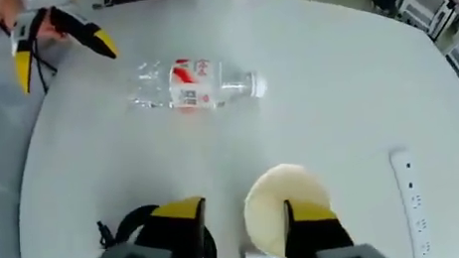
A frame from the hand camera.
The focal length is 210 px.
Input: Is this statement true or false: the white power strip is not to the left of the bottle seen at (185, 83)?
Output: true
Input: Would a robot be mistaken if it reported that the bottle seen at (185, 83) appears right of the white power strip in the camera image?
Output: yes
